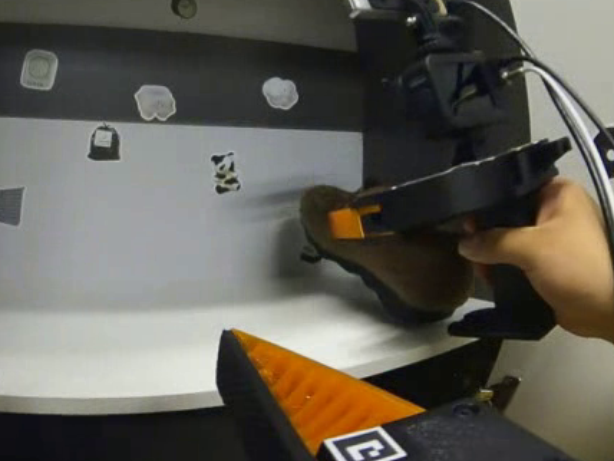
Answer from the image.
- What's the camera depth reading for pixel (297, 220)?
- 577 mm
- For this image, determine the depth of pixel (402, 9).
- 307 mm
- I need to know if pixel (17, 98) is closer than 760 mm to the camera. Answer yes or no.
- Yes
- How far into the scene is pixel (241, 319), counting from the camera?
- 398 mm
- Give me the depth of pixel (105, 210).
- 463 mm
